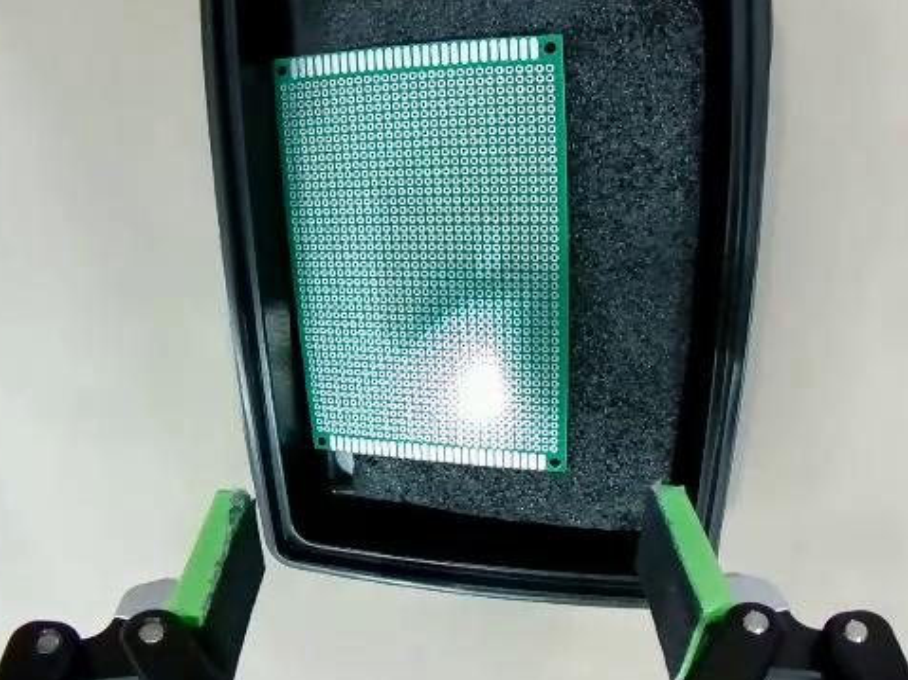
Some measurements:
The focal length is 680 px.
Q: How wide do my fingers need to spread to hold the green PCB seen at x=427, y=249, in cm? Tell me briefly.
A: The green PCB seen at x=427, y=249 is roughly 7.8cm across.
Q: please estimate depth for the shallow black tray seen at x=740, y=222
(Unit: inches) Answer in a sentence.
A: Along the camera's viewing axis, the shallow black tray seen at x=740, y=222 is 5.8in out.
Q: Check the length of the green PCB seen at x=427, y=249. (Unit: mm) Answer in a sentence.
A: Along its longest axis, the green PCB seen at x=427, y=249 measures 121mm.
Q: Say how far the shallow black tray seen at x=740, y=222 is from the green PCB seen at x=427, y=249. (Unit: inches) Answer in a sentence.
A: Taking depth into account, the shallow black tray seen at x=740, y=222 and the green PCB seen at x=427, y=249 are 3.3in apart.
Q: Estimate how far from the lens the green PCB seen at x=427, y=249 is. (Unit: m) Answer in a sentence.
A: In this image, the depth of the green PCB seen at x=427, y=249 is roughly 0.186m.
